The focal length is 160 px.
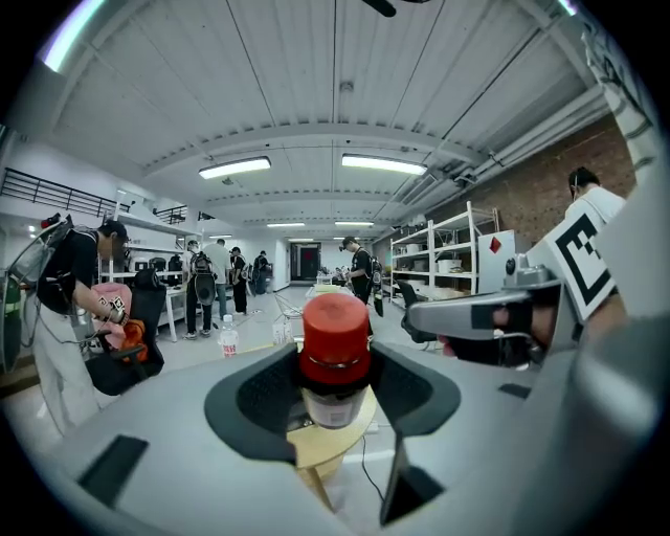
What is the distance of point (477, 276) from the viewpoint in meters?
1.610

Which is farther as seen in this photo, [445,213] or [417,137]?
[445,213]

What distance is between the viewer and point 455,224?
2228 millimetres

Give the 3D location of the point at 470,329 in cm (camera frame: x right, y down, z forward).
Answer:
(12.4, 5.6, 11.2)

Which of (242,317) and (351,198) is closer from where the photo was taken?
(242,317)

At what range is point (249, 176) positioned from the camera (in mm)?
2597

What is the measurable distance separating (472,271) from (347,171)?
8.539 feet

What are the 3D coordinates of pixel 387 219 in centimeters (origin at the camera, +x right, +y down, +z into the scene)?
(174.9, -158.7, 488.0)

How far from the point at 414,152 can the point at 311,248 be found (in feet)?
13.837

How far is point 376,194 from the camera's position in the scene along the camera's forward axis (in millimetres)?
3510

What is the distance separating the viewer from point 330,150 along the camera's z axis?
2069mm

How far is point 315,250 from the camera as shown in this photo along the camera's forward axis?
5474 millimetres

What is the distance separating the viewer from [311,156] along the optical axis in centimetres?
221.1

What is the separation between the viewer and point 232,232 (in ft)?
16.306

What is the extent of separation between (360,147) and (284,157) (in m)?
1.211

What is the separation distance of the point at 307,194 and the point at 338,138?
198.9cm

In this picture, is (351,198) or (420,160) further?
(351,198)

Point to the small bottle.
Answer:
(335, 357)
